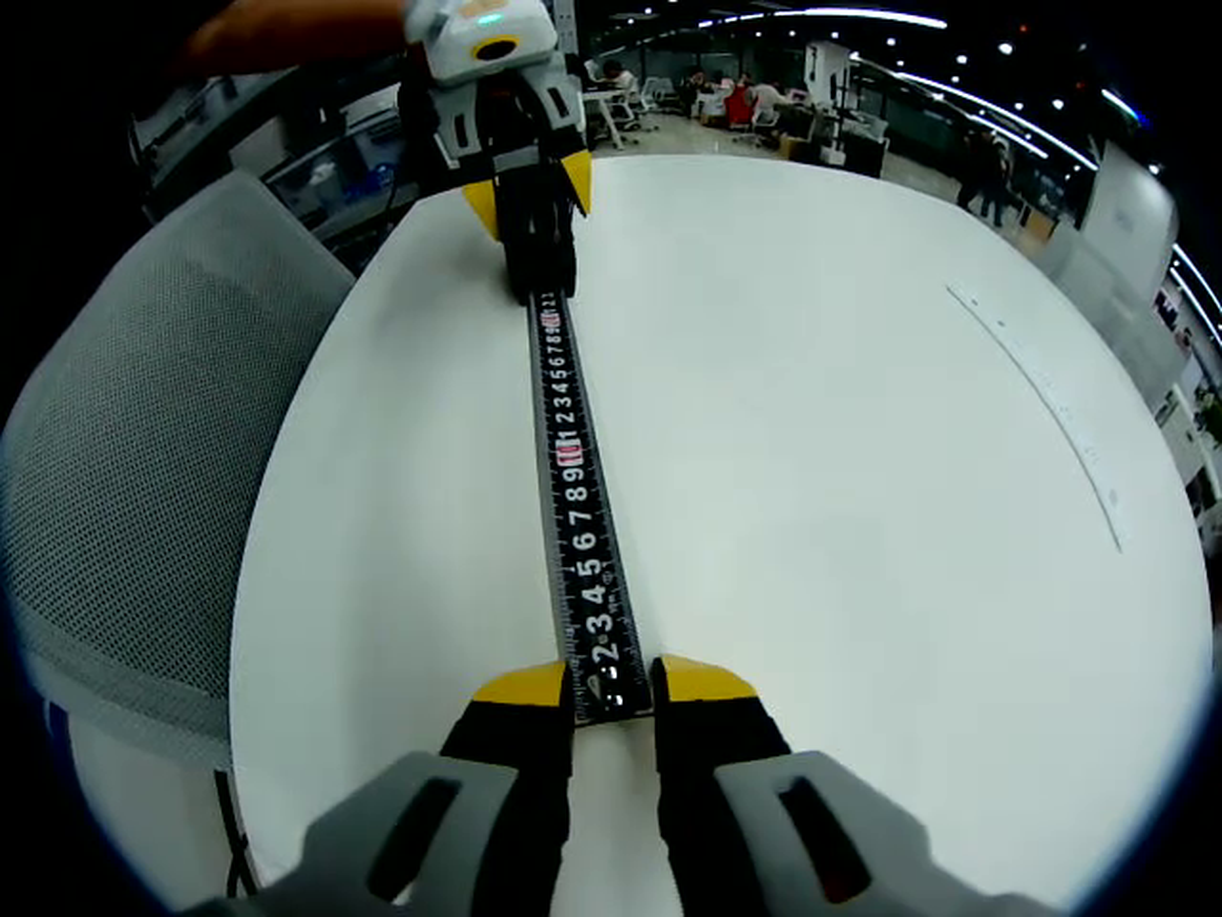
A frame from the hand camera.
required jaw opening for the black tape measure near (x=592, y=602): 23 mm
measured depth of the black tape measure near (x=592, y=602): 128 mm
